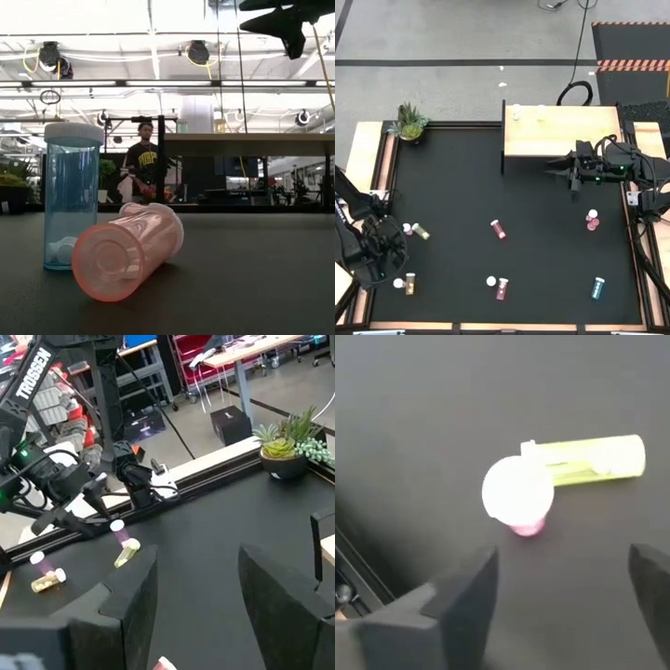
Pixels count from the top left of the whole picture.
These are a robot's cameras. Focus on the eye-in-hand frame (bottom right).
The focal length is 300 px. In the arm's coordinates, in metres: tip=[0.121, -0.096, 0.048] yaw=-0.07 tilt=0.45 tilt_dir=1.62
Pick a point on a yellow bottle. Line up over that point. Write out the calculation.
Yellow bottle: pixel (591, 460)
Going straight down, the gripper lands at: (557, 550)
Error right in the image ≈ 0.019 m
Error up in the image ≈ 0.048 m
Image right, in the arm's axes = (cos(yaw), sin(yaw)) = (cos(-0.07), sin(-0.07)) = (0.998, -0.070)
Image up, in the arm's axes = (-sin(yaw), cos(yaw)) = (0.070, 0.998)
Move = error right × image right + error up × image up = 0.019 × (0.998, -0.070) + 0.048 × (0.070, 0.998) = (0.022, 0.047) m
Target = tip + move = (0.121, -0.096) + (0.022, 0.047) = (0.143, -0.049) m
Length of the move = √(0.022² + 0.047²) = 0.052 m
Lined up before moving (within 0.02 m)? 0.052 ≥ 0.02, so no
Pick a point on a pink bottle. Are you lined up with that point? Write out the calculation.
Pink bottle: pixel (518, 498)
Going straight down, the gripper lands at: (557, 550)
Error right in the image ≈ -0.015 m
Error up in the image ≈ 0.021 m
Image right, in the arm's axes = (cos(yaw), sin(yaw)) = (cos(-0.07), sin(-0.07)) = (0.998, -0.070)
Image up, in the arm's axes = (-sin(yaw), cos(yaw)) = (0.070, 0.998)
Move = error right × image right + error up × image up = -0.015 × (0.998, -0.070) + 0.021 × (0.070, 0.998) = (-0.013, 0.022) m
Target = tip + move = (0.121, -0.096) + (-0.013, 0.022) = (0.108, -0.074) m
Length of the move = √((-0.013)² + 0.022²) = 0.026 m
Lined up (within 0.02 m)? 0.026 ≥ 0.02, so no
